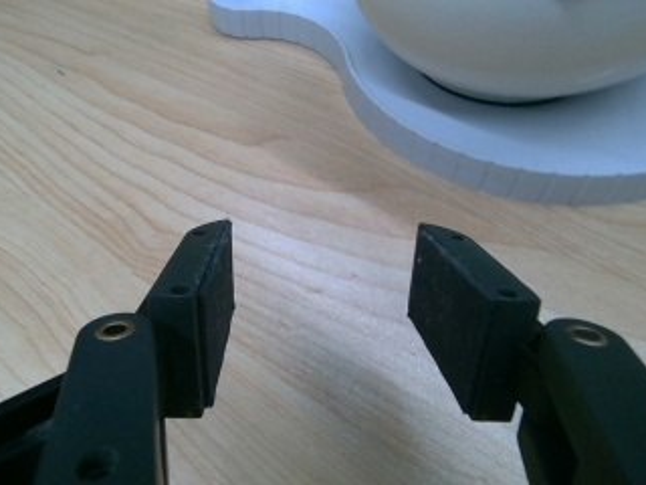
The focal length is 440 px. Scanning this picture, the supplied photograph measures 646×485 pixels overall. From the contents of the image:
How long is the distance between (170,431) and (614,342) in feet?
0.36

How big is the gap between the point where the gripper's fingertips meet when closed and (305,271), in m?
0.04

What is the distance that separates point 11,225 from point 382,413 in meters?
0.16

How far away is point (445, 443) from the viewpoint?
0.12 metres

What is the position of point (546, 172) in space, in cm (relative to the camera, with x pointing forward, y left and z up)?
(15.4, -7.5, 2.3)

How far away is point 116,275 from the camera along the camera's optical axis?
153 millimetres

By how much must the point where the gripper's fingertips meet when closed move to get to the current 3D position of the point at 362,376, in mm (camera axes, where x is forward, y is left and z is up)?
(18, -12, -33)

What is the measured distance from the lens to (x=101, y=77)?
221mm

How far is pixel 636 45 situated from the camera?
0.414 feet

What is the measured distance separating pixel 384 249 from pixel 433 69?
0.06 metres

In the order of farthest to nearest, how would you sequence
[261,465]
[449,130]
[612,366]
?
[449,130], [261,465], [612,366]

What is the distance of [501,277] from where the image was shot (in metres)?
0.08

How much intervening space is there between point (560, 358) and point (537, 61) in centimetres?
9.9

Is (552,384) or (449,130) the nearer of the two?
(552,384)

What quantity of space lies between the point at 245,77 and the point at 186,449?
0.555 ft

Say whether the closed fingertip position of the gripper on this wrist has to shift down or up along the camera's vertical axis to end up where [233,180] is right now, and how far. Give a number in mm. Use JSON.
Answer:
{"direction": "up", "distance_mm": 31}

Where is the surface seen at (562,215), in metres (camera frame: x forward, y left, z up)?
(0.161, -0.084, 0.010)

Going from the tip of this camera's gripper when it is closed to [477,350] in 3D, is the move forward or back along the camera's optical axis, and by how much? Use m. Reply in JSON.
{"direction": "back", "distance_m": 0.035}

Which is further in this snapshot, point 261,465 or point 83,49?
point 83,49

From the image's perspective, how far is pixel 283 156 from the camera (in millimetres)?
183

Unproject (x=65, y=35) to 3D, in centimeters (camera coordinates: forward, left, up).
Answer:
(24.8, 15.3, 12.3)

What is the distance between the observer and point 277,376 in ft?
0.43

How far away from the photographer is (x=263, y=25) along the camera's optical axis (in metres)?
0.23

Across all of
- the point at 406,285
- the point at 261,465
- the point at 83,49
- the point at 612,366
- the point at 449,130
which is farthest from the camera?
the point at 83,49

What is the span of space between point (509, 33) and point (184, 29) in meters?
0.19

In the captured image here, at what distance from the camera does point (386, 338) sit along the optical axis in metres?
0.14
